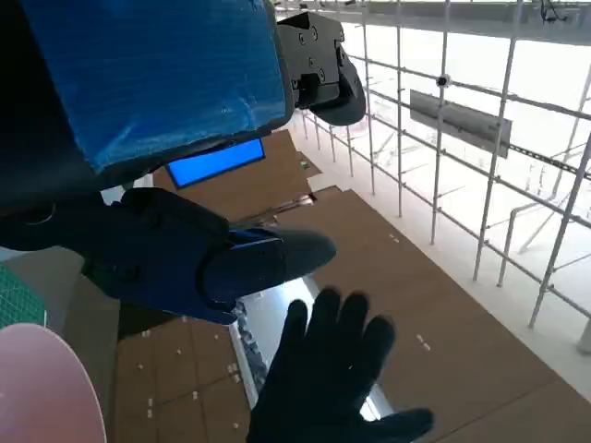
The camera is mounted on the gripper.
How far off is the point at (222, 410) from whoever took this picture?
2.17 m.

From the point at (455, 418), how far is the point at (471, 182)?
2.25 m.

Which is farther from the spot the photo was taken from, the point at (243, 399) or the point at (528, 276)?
The point at (528, 276).

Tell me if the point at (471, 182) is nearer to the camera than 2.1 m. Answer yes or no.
No.

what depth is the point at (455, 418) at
1.84 m.

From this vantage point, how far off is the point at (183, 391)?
2.30 m.

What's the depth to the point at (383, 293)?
2.68 m.

